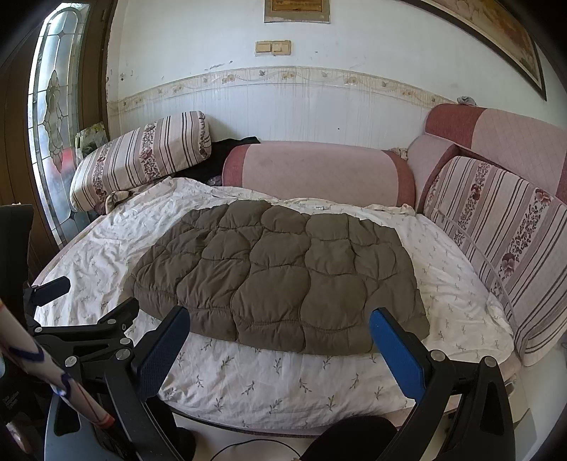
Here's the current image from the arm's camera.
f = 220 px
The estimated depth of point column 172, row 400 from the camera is 231 millimeters.
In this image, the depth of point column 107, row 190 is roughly 730 millimeters.
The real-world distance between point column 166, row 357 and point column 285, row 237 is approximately 340 millimeters.
